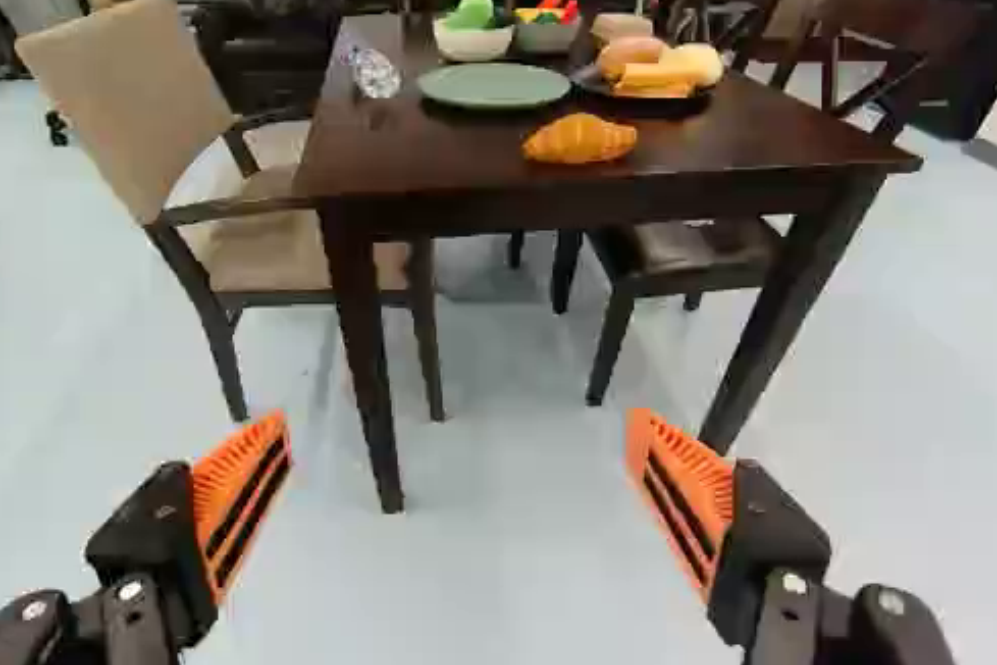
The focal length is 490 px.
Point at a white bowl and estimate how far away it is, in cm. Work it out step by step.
Location: (459, 43)
Edge pixels: (435, 39), (508, 45)
Apparent size = sqrt((508 - 435)^2 + (45 - 39)^2) = 73 px
Real size: about 14.5 cm
Depth = focal length * real size / apparent size = 490 * 14.5 / 73 = 97.3 cm
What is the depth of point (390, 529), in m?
0.98
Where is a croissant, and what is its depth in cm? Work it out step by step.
Location: (582, 139)
Edge pixels: (529, 138), (635, 138)
Apparent size = 635 - 529 = 106 px
Real size: about 13.3 cm
Depth = focal length * real size / apparent size = 490 * 13.3 / 106 = 61.5 cm
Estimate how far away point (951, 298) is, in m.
1.55
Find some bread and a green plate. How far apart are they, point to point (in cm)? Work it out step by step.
Bread: pixel (626, 49), depth: about 86.0 cm
Green plate: pixel (476, 84), depth: about 83.4 cm
Gap across the image: about 27.8 cm
Depth gap = 86.0 - 83.4 = 2.6 cm
Total distance = sqrt(gap across the image^2 + depth gap^2) = sqrt(27.8^2 + 2.6^2) = 27.9 cm
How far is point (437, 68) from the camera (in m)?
0.95
